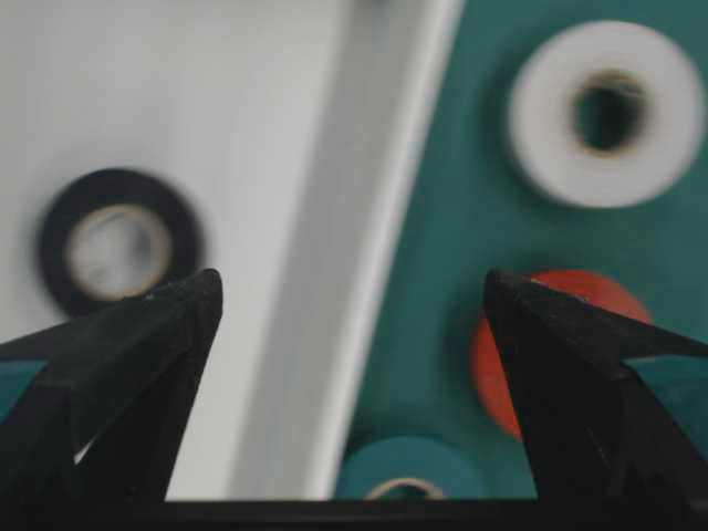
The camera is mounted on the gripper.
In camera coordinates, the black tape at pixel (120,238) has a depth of 295 mm.
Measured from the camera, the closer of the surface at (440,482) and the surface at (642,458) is the surface at (642,458).
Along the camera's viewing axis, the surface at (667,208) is 303 mm out.
